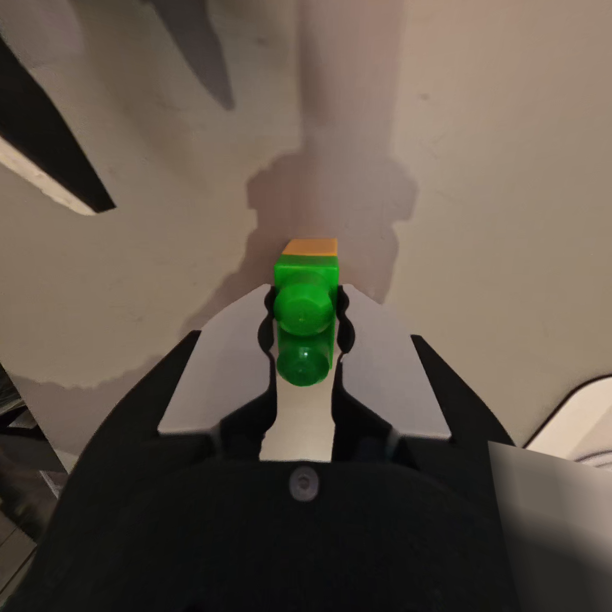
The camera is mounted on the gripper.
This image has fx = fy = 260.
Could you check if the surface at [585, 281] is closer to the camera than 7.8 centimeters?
No

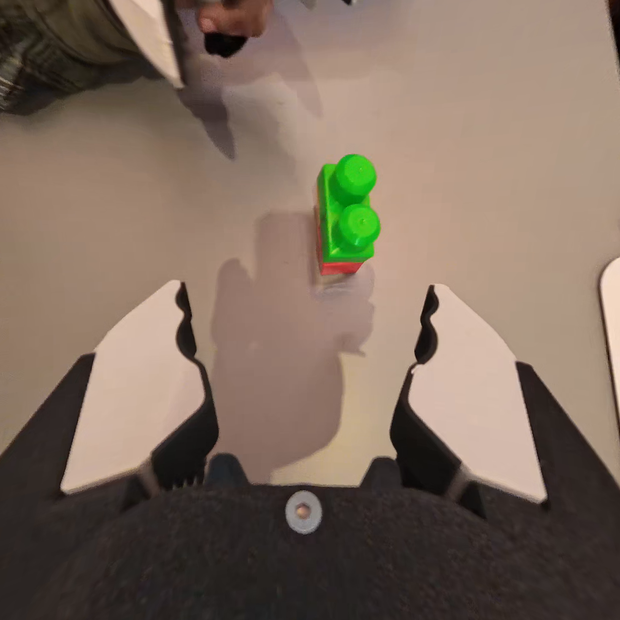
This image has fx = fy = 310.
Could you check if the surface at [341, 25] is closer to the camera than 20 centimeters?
No

